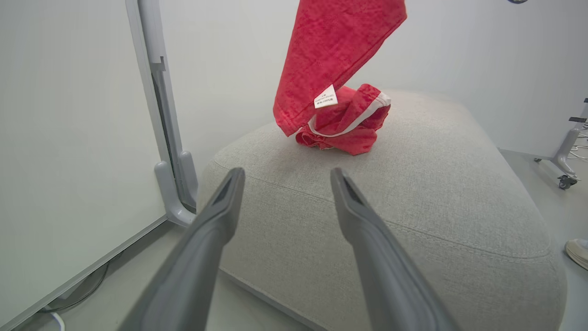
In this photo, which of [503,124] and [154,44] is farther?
[503,124]

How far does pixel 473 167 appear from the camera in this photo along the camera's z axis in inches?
13.42

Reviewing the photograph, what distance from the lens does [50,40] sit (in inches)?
13.99

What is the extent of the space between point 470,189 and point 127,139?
2.194 ft

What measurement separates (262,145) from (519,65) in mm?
1121

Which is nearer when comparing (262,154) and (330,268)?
(330,268)

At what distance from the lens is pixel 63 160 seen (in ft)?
1.346

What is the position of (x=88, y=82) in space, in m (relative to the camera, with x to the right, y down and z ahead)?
(-0.404, -0.152, 0.421)

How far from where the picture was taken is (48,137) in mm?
383

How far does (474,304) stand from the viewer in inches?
8.99

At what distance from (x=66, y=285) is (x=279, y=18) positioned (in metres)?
1.078

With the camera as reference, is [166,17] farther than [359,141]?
Yes

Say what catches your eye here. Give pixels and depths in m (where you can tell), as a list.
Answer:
- limp red jersey (330,46)
- grey fabric seat (413,197): 0.287 m

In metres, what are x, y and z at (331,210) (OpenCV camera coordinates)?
(0.050, 0.068, 0.299)

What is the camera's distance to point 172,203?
659 mm

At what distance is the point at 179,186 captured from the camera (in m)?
0.685

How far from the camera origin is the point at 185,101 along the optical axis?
630 millimetres

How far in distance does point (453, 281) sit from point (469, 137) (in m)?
0.328
